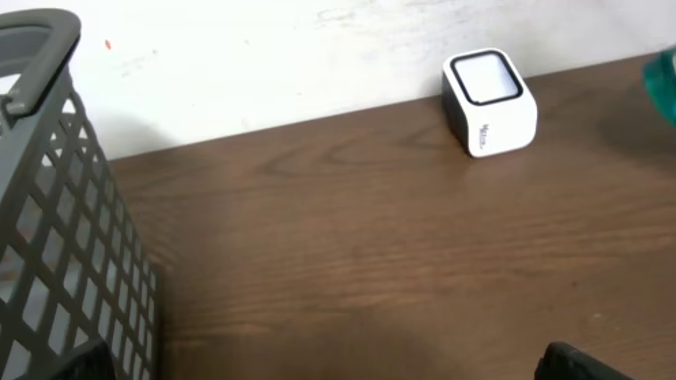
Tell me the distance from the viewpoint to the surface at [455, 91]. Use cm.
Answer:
About 56 cm.
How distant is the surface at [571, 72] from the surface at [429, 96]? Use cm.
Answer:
About 22 cm.
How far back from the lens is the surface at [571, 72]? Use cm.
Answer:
About 69 cm.
